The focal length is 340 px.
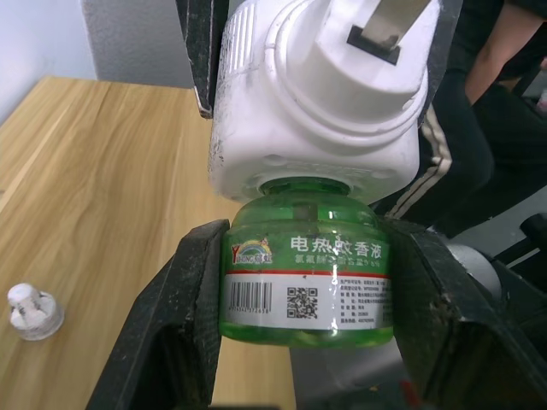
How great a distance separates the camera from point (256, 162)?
0.264 feet

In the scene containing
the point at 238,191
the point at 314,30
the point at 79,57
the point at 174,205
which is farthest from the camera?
the point at 79,57

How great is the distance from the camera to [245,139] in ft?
0.247

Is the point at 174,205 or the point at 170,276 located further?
the point at 174,205

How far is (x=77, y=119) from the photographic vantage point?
39.5 cm

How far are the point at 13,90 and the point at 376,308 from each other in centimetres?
49.8

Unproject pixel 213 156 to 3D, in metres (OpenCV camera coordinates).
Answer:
(-0.015, -0.012, 0.085)

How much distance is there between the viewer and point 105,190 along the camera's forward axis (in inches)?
12.56

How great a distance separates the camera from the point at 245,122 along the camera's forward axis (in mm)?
75

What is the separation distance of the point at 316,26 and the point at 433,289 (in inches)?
2.12

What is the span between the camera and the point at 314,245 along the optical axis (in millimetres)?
72

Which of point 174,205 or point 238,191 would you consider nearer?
point 238,191

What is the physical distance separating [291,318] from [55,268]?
252 millimetres

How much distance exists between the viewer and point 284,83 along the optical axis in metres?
0.069

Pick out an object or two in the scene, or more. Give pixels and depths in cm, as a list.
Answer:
- green bottle (307, 277): 7.0 cm

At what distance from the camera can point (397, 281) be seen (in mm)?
78

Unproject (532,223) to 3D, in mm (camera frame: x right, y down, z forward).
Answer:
(452, 35, 576)

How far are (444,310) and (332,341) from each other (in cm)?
2.2
